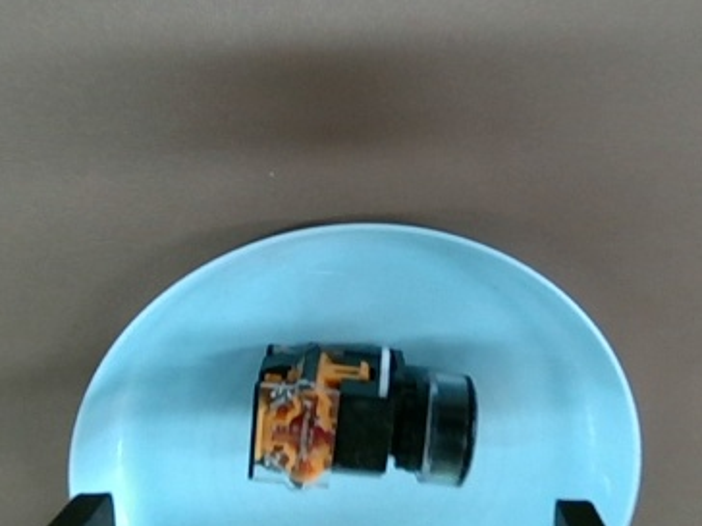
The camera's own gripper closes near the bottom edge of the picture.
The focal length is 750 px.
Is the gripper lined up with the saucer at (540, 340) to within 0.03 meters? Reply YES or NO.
NO
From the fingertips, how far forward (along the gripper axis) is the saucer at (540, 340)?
Approx. 0.085 meters
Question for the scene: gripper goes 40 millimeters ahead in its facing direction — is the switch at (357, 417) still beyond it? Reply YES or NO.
YES
